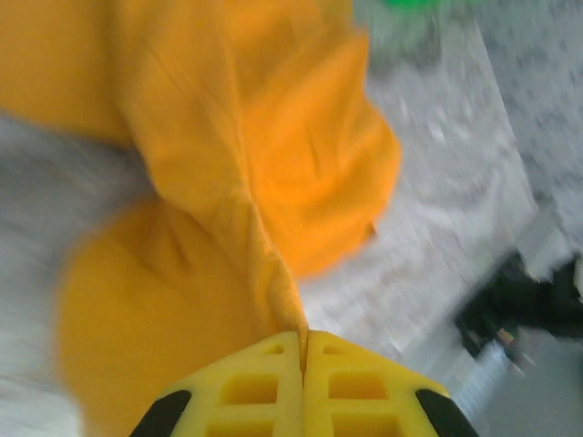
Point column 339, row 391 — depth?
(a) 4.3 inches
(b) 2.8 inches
(b) 2.8 inches
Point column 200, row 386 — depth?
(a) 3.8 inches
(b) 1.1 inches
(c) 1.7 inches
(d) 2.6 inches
(d) 2.6 inches
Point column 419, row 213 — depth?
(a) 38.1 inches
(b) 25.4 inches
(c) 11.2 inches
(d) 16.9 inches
(d) 16.9 inches
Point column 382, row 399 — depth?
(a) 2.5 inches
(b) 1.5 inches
(a) 2.5 inches
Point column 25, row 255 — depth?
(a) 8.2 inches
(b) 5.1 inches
(a) 8.2 inches
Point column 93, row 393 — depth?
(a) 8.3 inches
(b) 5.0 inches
(a) 8.3 inches
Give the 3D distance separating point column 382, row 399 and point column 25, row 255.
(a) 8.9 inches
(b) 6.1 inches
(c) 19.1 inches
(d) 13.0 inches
(a) 8.9 inches
